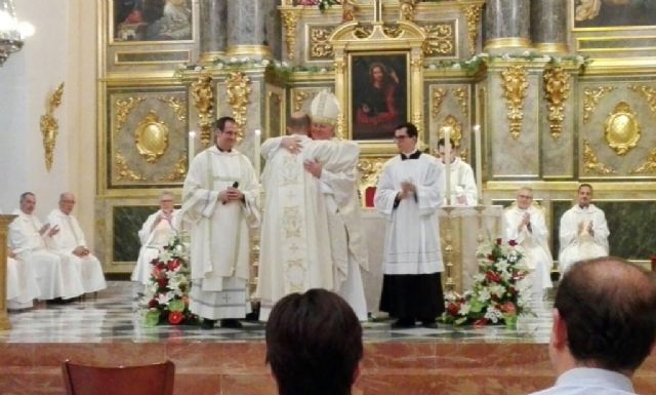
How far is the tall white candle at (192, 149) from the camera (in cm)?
1000.0
